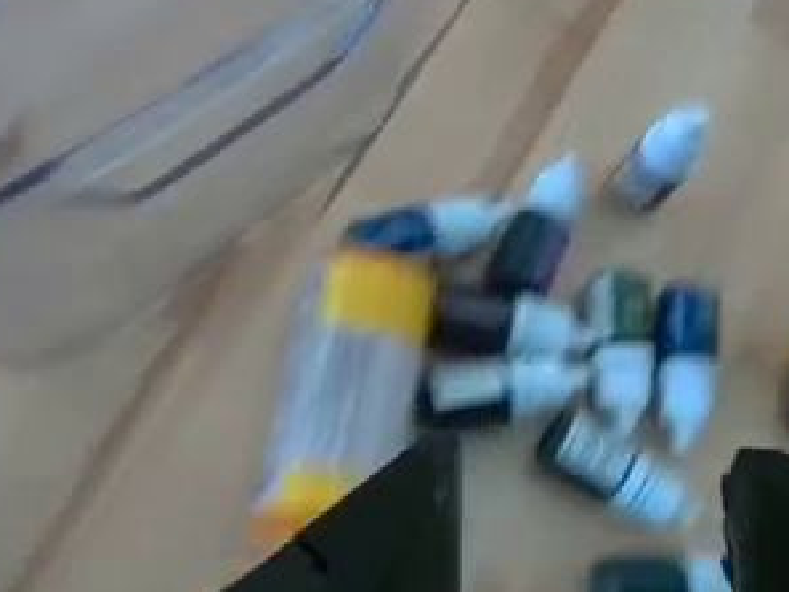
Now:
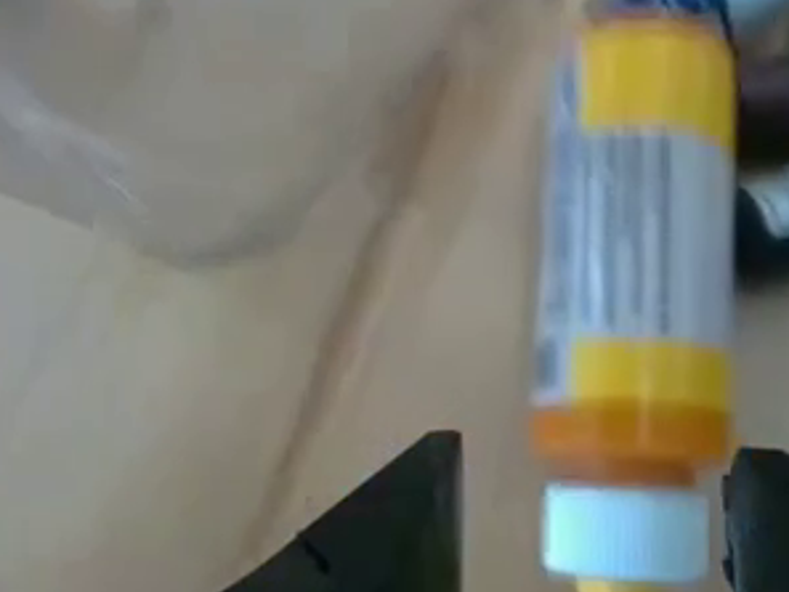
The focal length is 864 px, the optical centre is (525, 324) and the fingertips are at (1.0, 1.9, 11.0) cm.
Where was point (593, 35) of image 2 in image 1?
[339, 258]
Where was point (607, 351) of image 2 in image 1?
[307, 475]
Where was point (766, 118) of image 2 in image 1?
[451, 326]
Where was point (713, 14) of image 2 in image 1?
[426, 253]
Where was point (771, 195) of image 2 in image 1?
[442, 380]
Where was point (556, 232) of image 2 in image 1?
[289, 386]
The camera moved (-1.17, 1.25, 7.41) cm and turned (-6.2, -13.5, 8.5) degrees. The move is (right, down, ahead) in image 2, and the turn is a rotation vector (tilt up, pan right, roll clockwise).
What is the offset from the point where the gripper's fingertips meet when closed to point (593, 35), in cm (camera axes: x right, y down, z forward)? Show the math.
In image 1: (339, 258)
Lens distortion: small
With the camera's turn undone = (339, 258) rotated by (6.2, 13.5, -8.5) degrees = (529, 179)
Shift in y = 179 - 35 = 144 px
Pixels from centre = 179 - 324 = -145 px
Depth = (focal length * move down - pixels from centre * move ahead) / shift = (864 * 1.25 - (-145) * 7.41) / 144 = (1080 - (-1074.45)) / 144 = 2154.45 / 144 = 15.0 cm
Right of the camera = (x - centre x) * depth / focal length = (593 - 525) * 15.0 / 864 = 1.2 cm
Down from the camera = (y - centre y) * depth / focal length = (35 - 324) * 15.0 / 864 = -5.0 cm
Offset = (right, down, depth) - fingertips = (1.2, -5.0, 15.0) - (1.0, 1.9, 11.0) = (0.2, -6.9, 4.0) cm
Is that point where the fingertips would close? no
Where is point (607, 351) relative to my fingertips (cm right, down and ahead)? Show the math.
In image 1: (307, 475)
Lens distortion: small
With the camera's turn undone = (307, 475) rotated by (6.2, 13.5, -8.5) degrees = (533, 392)
Shift in x = 533 - 607 = -74 px
Pixels from centre = 533 - 525 = 8 px
Depth = (focal length * move right - pixels from centre * move ahead) / shift = (864 * (-1.17) - 8 * 7.41) / (-74) = (-1010.88 - 59.28) / (-74) = -1070.16 / (-74) = 14.5 cm
Right of the camera = (x - centre x) * depth / focal length = (607 - 525) * 14.5 / 864 = 1.4 cm
Down from the camera = (y - centre y) * depth / focal length = (351 - 324) * 14.5 / 864 = 0.5 cm
Offset = (right, down, depth) - fingertips = (1.4, 0.5, 14.5) - (1.0, 1.9, 11.0) = (0.4, -1.4, 3.5) cm
Is that point where the fingertips would close? no
